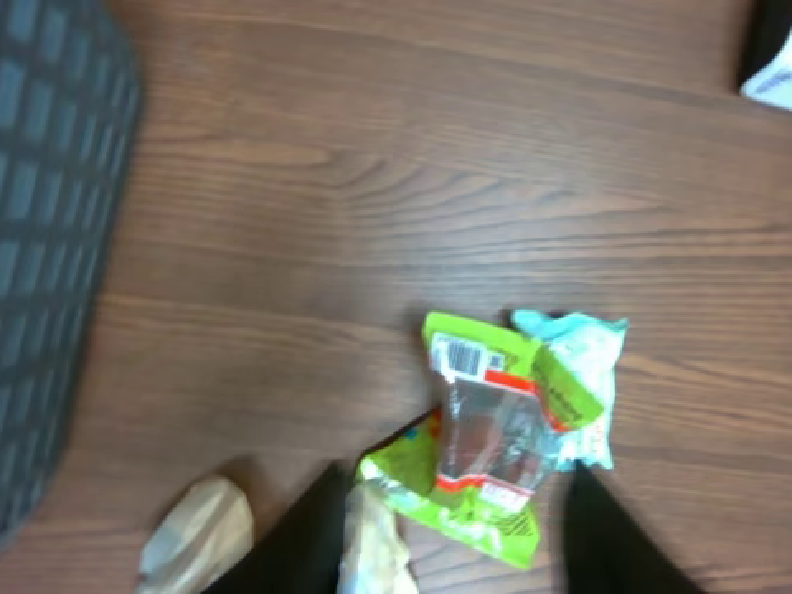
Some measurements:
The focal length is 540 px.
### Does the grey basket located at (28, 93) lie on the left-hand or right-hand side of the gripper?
Left.

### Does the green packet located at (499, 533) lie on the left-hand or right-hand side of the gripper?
Right.

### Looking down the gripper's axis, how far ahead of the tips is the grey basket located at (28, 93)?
~17.4 cm.

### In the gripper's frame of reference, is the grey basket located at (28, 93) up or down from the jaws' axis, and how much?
Up: 5.1 cm.

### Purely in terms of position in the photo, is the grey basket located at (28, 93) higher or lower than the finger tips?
Higher.

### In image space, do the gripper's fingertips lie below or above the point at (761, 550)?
Above.

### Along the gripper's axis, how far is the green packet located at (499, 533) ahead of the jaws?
~19.8 cm.

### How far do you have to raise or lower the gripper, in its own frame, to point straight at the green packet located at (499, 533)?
Down: 24.7 cm.

